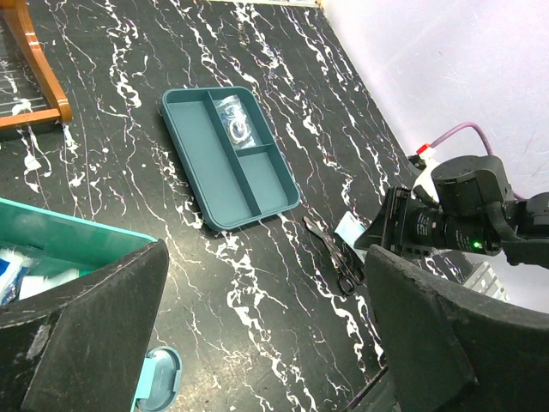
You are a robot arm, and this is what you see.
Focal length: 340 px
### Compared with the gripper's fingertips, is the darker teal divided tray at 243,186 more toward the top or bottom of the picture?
top

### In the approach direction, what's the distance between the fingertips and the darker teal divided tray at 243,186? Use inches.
10.2 in

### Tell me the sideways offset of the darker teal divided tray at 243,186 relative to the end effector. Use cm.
left: 3.7 cm

